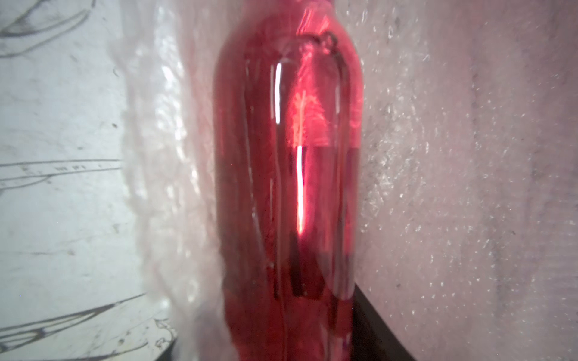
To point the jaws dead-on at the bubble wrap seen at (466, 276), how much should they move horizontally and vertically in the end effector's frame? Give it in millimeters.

Right 142 mm and down 48 mm

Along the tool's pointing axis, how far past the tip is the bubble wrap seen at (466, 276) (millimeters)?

49 mm

